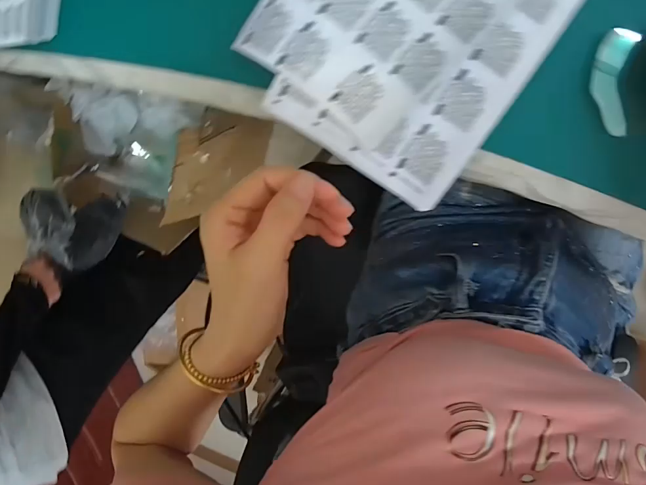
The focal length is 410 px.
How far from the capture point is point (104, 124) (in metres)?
0.745

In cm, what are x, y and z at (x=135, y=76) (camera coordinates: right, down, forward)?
(-16.5, -13.9, 30.2)

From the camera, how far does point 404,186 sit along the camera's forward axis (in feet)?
0.847

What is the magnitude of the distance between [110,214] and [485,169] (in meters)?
0.660

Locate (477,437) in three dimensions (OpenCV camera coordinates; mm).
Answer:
(72, 96, 170)

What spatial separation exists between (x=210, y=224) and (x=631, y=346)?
51.6 cm

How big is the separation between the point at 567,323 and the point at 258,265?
0.278 metres

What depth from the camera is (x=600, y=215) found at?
0.247m

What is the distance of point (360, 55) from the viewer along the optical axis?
23.0 centimetres

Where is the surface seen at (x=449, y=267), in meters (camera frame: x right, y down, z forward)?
(0.110, 0.023, 0.342)

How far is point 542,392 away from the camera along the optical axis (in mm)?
182

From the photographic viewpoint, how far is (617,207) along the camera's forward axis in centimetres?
24.0

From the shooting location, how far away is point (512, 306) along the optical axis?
30.9 cm

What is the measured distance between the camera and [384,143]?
0.249 m

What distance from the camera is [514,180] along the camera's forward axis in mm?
255
